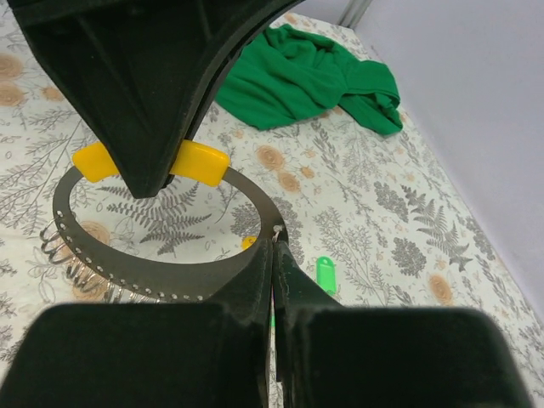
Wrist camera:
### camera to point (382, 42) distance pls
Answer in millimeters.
728 mm.

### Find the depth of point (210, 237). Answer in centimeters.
33.7 cm.

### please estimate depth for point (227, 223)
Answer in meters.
0.354 m.

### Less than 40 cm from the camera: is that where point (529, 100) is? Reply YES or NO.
NO.

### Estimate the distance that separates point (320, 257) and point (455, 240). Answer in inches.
10.4 in.

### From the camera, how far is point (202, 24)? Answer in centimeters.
10.7 cm.

